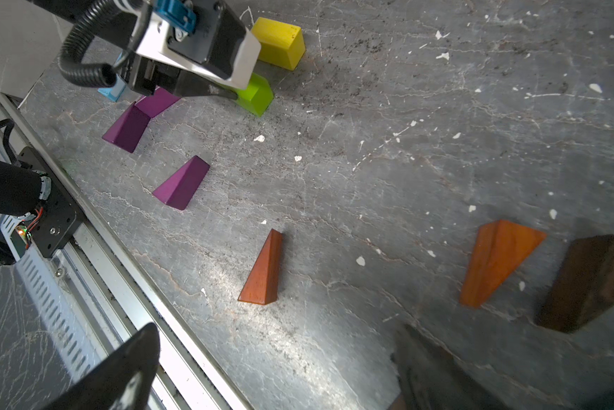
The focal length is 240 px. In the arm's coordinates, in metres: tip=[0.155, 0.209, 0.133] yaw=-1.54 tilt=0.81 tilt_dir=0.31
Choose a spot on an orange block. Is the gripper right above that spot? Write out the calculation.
Orange block: pixel (508, 241)
Where the gripper would land: (322, 305)
Offset right in the image: about 0.129 m
Offset up in the image: about 0.043 m
Image right, in the arm's axes = (cos(yaw), sin(yaw)) = (cos(-1.54), sin(-1.54)) = (0.031, -1.000)
Image up, in the arm's axes = (-sin(yaw), cos(yaw)) = (1.000, 0.031)
Move = offset right * image right + offset up * image up = 0.129 * (0.031, -1.000) + 0.043 * (1.000, 0.031) = (0.047, -0.128) m
Goal = tip + move = (0.155, 0.209) + (0.047, -0.128) = (0.202, 0.081) m
Distance to move = sqrt(0.047^2 + (-0.128)^2) = 0.136 m
Lined up (within 0.02 m)? 0.136 >= 0.02, so no
